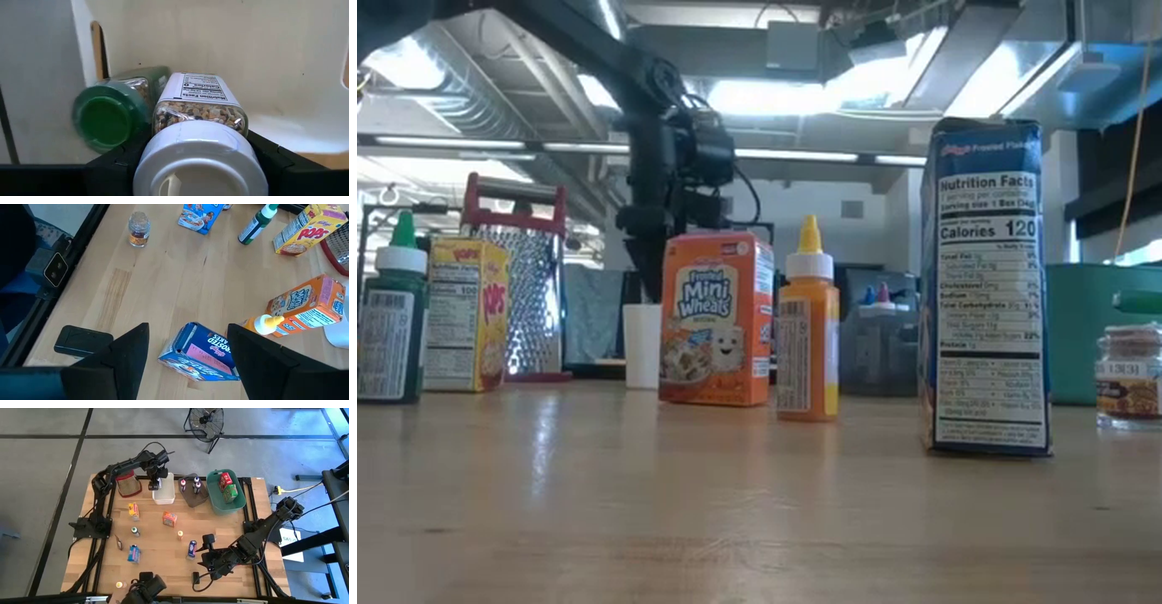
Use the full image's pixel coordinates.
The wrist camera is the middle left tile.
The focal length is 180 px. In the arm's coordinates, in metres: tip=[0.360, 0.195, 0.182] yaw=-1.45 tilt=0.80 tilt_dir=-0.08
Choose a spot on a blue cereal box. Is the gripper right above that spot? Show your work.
Blue cereal box: at (204, 351)
Where the gripper would land: (155, 361)
Error right in the image ~ 0.038 m
Error up in the image ~ 0.000 m
Image right, in the arm's axes = (cos(yaw), sin(yaw)) = (cos(-1.45), sin(-1.45)) = (0.121, -0.993)
Image up, in the arm's axes = (-sin(yaw), cos(yaw)) = (0.993, 0.121)
Move = error right * image right + error up * image up = 0.038 * (0.121, -0.993) + 0.000 * (0.993, 0.121) = (0.005, -0.038) m
New position = tip + move = (0.360, 0.195) + (0.005, -0.038) = (0.365, 0.157) m
Distance to move = sqrt(0.005**2 + (-0.038)**2) = 0.038 m
Lined up (within 0.02 m)? 0.038 >= 0.02, so no
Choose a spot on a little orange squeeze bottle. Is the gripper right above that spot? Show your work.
Little orange squeeze bottle: at (267, 322)
Where the gripper would land: (155, 361)
Error right in the image ~ 0.143 m
Error up in the image ~ 0.045 m
Image right, in the arm's axes = (cos(yaw), sin(yaw)) = (cos(-1.45), sin(-1.45)) = (0.121, -0.993)
Image up, in the arm's axes = (-sin(yaw), cos(yaw)) = (0.993, 0.121)
Move = error right * image right + error up * image up = 0.143 * (0.121, -0.993) + 0.045 * (0.993, 0.121) = (0.062, -0.137) m
New position = tip + move = (0.360, 0.195) + (0.062, -0.137) = (0.422, 0.058) m
Distance to move = sqrt(0.062**2 + (-0.137)**2) = 0.150 m
Lined up (within 0.02 m)? 0.150 >= 0.02, so no
